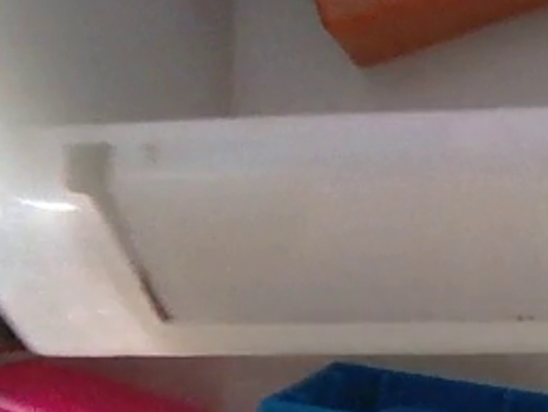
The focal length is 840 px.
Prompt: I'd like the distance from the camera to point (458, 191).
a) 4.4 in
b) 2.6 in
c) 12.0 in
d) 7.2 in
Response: b

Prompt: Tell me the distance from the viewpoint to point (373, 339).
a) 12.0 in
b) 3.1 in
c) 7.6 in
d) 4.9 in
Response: b

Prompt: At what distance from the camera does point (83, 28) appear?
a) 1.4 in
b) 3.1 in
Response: b

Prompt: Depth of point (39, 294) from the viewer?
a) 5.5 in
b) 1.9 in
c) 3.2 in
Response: c

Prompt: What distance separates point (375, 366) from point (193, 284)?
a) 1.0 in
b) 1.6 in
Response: b

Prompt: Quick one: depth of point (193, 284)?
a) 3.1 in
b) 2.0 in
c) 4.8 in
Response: a

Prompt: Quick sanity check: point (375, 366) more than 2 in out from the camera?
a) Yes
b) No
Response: a

